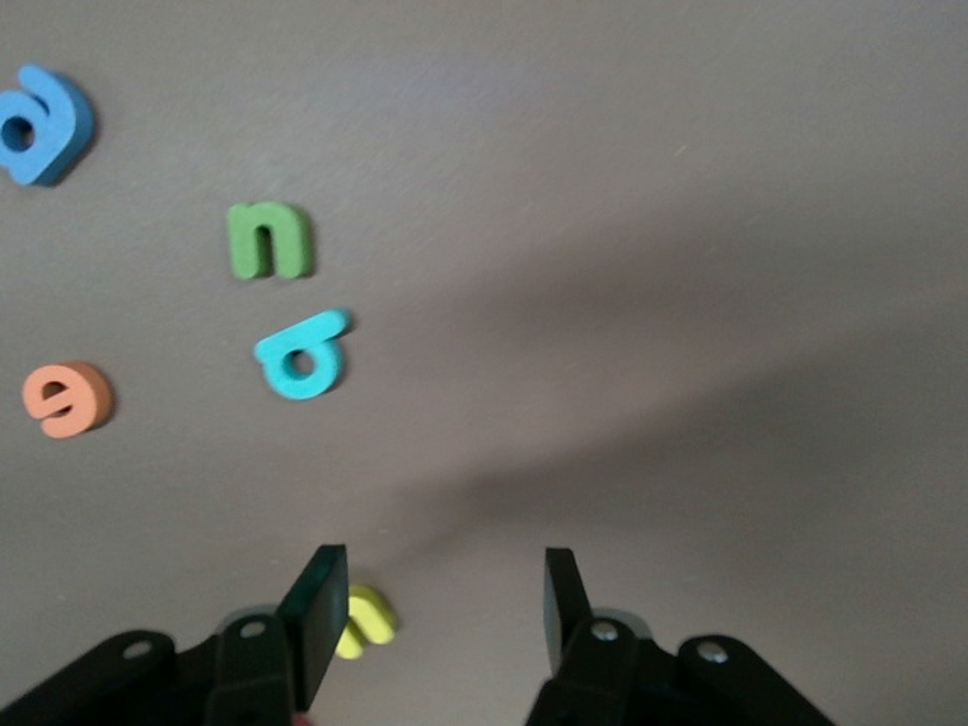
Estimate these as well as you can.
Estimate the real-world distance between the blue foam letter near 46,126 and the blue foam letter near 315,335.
The segment joining the blue foam letter near 46,126 and the blue foam letter near 315,335 has a length of 0.103 meters.

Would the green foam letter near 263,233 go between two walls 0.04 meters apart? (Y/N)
Y

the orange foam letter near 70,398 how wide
The width of the orange foam letter near 70,398 is 0.028 meters.

